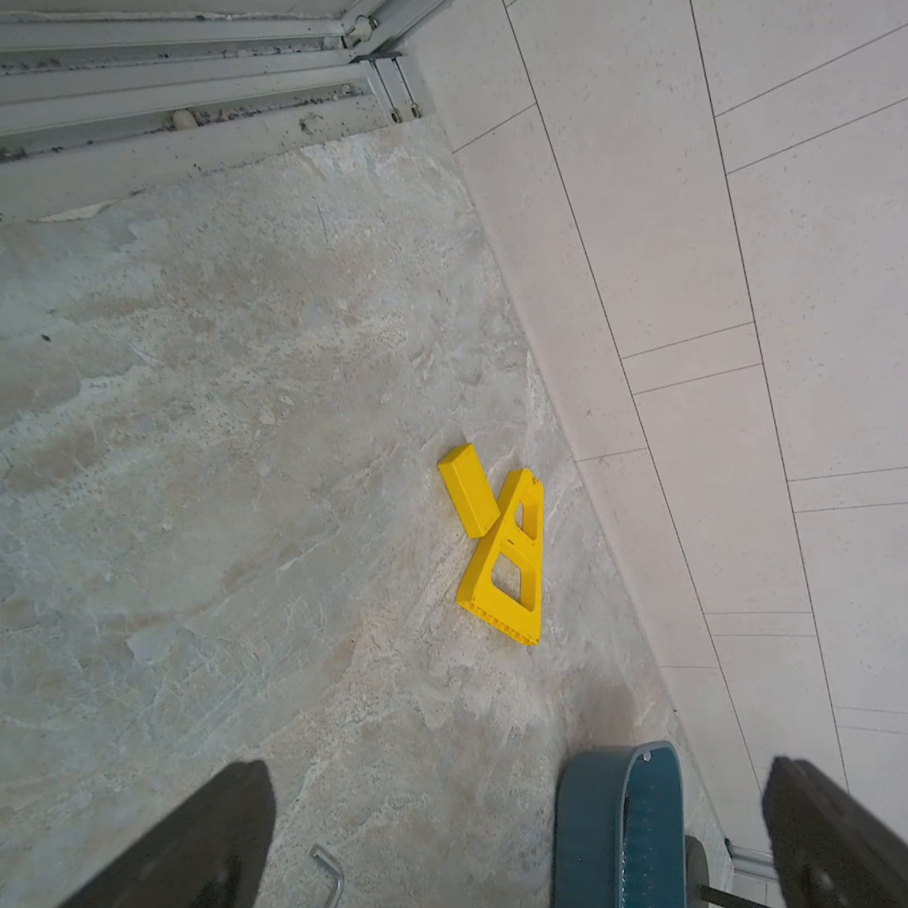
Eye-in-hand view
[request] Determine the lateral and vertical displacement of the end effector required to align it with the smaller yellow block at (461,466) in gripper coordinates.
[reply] Left 4.3 centimetres, then down 7.7 centimetres
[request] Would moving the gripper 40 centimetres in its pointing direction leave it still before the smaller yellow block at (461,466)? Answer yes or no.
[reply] No
